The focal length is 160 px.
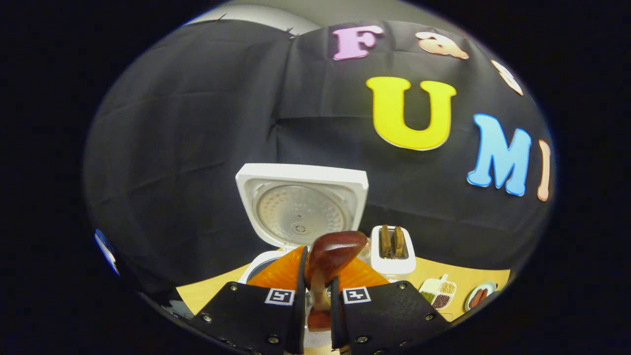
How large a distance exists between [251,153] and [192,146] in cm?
32.3

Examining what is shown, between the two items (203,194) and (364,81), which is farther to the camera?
(203,194)

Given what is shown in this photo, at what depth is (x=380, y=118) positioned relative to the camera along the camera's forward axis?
1.665ft

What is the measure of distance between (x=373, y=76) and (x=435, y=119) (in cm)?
30.1

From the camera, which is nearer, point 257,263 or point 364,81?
point 257,263

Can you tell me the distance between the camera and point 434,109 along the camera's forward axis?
0.387 meters

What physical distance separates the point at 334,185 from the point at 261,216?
0.175 m

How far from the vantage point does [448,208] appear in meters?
0.438

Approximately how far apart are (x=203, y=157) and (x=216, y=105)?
0.940ft

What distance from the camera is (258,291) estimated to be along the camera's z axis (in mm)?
62

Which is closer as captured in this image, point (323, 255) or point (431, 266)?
point (323, 255)

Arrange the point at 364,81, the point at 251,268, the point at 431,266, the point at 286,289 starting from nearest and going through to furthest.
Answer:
the point at 286,289
the point at 251,268
the point at 431,266
the point at 364,81

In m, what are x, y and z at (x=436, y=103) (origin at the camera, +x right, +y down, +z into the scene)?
(0.422, -0.311, 0.373)

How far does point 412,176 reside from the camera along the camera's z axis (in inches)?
19.85

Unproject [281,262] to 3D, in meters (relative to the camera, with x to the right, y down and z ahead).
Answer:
(-0.029, 0.074, 0.110)

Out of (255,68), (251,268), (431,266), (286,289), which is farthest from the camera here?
(255,68)

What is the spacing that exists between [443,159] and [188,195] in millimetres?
1084

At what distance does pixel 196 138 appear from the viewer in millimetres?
548

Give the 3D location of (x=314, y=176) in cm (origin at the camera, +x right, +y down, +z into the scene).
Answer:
(-0.4, -0.9, 24.3)

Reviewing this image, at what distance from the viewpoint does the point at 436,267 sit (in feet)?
1.253

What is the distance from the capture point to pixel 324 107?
62.2 centimetres

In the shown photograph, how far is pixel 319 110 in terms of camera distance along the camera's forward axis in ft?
2.096

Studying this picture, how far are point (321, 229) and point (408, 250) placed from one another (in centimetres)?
26.2
